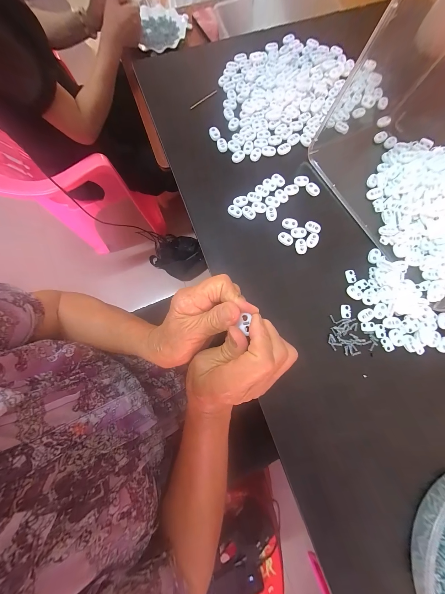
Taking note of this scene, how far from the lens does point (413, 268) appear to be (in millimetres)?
290

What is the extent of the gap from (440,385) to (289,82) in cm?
49.7

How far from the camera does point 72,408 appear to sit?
20.3cm

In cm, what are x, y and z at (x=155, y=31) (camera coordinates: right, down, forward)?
(-22.1, -88.0, 69.0)

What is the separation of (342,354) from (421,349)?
10.1cm

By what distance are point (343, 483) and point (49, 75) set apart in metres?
0.961

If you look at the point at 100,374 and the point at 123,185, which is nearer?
the point at 100,374

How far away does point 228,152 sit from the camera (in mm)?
331

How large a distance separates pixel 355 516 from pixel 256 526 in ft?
1.234

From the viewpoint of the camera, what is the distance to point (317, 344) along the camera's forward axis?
278 mm

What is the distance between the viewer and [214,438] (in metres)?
0.220

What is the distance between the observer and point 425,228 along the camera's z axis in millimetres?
293

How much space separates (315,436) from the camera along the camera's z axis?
0.253 meters

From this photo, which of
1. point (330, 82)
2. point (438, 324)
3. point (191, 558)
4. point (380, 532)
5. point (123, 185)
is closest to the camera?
point (191, 558)

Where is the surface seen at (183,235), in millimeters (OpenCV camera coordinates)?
(-195, -308, 1050)

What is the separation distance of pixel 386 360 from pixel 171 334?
28.0 cm

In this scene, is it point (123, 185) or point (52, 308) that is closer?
point (52, 308)

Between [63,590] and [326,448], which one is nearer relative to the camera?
[63,590]

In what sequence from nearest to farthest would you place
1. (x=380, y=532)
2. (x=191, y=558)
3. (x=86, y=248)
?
1. (x=191, y=558)
2. (x=380, y=532)
3. (x=86, y=248)

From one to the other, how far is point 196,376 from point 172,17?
1.088 m

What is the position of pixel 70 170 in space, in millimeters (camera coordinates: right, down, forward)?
(-446, -372, 612)

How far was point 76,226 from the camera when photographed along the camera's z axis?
3.034 ft

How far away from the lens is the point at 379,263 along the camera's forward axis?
0.957ft
